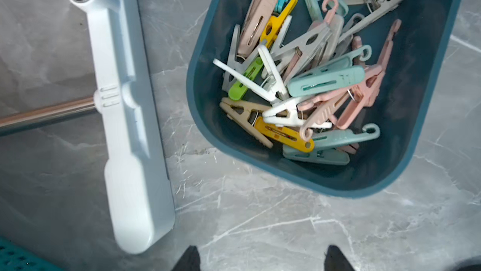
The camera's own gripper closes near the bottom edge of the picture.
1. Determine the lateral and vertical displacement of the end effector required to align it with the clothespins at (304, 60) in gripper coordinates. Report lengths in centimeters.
right 3.3, then up 3.0
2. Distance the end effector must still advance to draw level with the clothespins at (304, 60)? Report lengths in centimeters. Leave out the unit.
14.5
